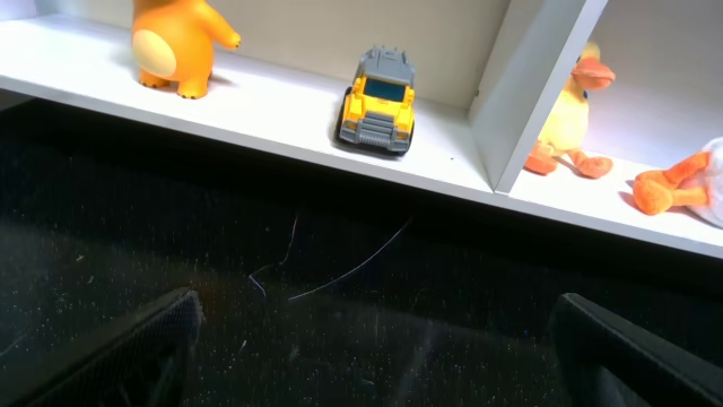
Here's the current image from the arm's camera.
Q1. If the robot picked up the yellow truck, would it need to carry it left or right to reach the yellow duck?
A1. right

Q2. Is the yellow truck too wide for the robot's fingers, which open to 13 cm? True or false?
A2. false

